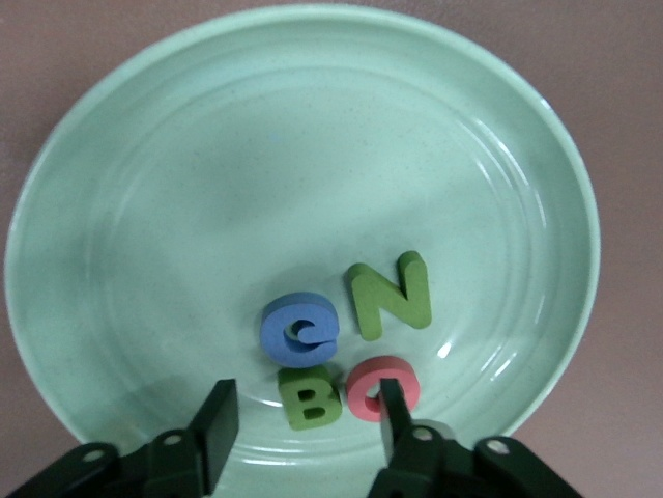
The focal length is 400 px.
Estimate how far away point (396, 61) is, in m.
0.116
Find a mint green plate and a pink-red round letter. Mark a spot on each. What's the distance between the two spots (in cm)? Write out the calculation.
Mint green plate: pixel (125, 136), depth ≈ 11.7 cm
Pink-red round letter: pixel (358, 393), depth ≈ 17.4 cm
Offset in the image plane ≈ 12.0 cm
Depth offset = 17.4 - 11.7 = 5.7 cm
Straight-line distance = √(offset in the image plane² + depth offset²) = √(12.0² + 5.7²) = 13.3 cm
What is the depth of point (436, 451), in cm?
10.6
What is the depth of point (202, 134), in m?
0.127
